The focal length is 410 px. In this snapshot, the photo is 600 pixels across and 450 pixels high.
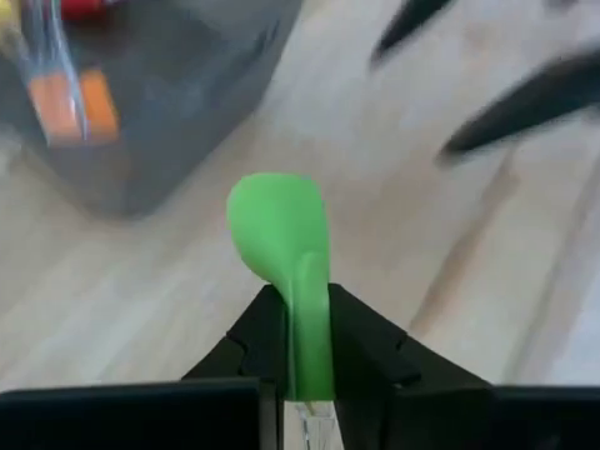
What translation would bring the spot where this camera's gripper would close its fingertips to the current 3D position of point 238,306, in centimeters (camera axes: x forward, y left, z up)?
(6.1, 2.7, -1.5)

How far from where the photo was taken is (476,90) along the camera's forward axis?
0.247 meters

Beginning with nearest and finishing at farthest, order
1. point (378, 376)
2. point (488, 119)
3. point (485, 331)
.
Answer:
1. point (378, 376)
2. point (488, 119)
3. point (485, 331)

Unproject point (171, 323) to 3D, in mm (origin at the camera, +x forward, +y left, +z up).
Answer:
(162, 53, -41)

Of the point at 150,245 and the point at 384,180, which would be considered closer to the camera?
the point at 150,245

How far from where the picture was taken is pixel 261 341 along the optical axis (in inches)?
2.84

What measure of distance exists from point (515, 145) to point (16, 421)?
0.850ft

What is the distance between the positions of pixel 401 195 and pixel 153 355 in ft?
0.456

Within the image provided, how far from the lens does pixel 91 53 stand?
0.650 feet

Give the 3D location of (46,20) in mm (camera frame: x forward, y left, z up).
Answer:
(198, 131, 106)

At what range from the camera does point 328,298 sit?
96 millimetres

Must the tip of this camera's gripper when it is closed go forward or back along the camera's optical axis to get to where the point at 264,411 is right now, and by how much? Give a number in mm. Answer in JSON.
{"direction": "back", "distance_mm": 73}

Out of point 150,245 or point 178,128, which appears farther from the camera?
point 178,128

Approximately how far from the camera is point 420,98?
0.235 metres

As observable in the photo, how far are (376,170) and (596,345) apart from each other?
0.439 feet

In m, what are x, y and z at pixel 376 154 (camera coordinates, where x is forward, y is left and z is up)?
(0.215, -0.039, 0.037)

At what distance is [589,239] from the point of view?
227 mm

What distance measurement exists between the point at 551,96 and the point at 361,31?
0.494 feet

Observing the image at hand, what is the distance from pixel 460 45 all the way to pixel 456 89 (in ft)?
0.116

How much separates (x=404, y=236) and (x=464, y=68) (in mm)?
121

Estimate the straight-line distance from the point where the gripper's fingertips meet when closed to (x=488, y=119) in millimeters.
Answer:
77

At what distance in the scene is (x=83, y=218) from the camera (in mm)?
169

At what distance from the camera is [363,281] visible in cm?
18.8

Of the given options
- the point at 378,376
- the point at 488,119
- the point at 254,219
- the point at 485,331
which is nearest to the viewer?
the point at 378,376

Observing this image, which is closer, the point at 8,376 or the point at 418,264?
the point at 8,376

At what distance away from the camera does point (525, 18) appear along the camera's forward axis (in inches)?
11.04

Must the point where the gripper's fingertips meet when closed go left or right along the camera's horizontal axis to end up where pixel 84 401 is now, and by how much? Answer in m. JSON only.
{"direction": "left", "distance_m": 0.019}
